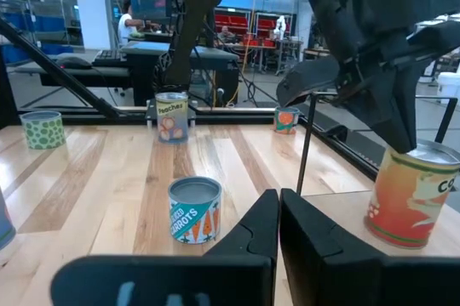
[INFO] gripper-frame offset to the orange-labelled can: 14.5 cm to the right, then 8.5 cm down, then 14.2 cm forward
